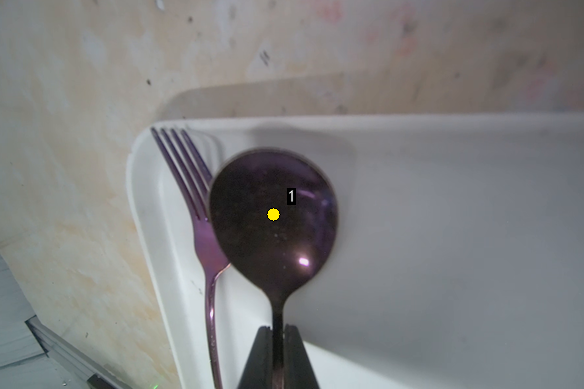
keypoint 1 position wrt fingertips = Left: 0 inches, up: 2 inches and forward: 0 inches.
